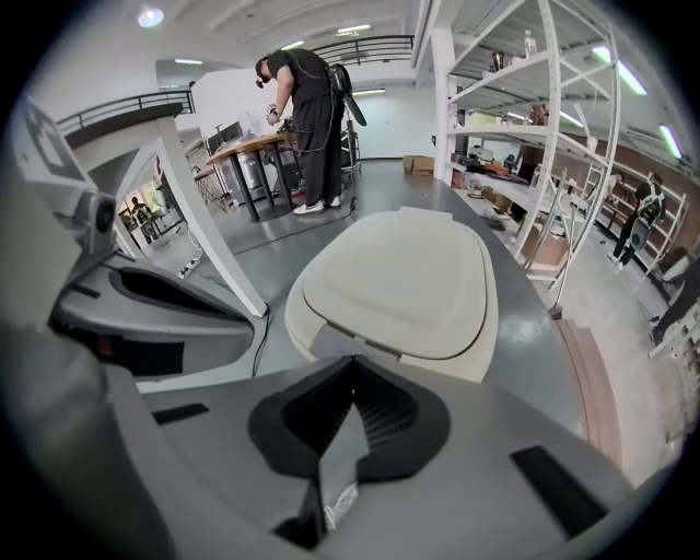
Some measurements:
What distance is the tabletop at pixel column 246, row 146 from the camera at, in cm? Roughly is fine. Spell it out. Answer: Ninety-six centimetres.
